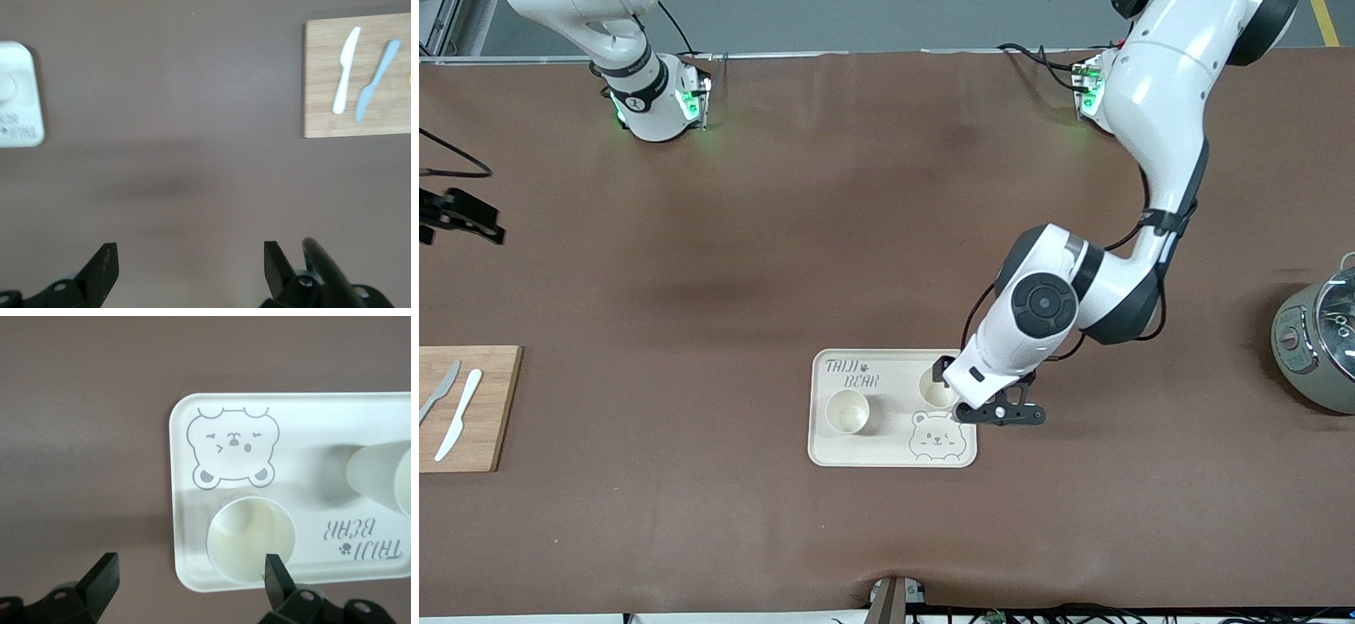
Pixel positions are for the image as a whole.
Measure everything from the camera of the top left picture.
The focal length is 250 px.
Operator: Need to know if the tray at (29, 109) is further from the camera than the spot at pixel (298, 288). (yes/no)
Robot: yes
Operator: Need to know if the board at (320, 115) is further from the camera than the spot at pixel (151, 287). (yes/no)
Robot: no
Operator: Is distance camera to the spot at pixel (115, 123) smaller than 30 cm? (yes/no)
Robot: no
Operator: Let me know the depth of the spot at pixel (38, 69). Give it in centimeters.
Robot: About 53.7 cm from the camera.
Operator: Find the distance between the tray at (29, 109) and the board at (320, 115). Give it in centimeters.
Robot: Roughly 64.4 cm.
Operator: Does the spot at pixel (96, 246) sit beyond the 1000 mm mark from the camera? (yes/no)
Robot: no
